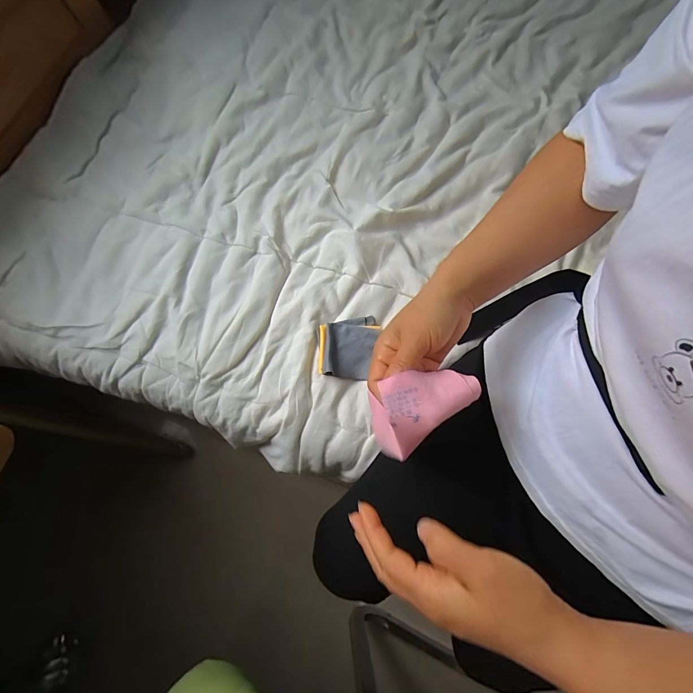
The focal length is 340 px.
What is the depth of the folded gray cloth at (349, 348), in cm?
49.3
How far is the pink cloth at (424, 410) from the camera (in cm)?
28.0
